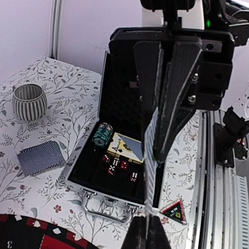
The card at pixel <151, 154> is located 4 centimetres from the end effector's fingertips.
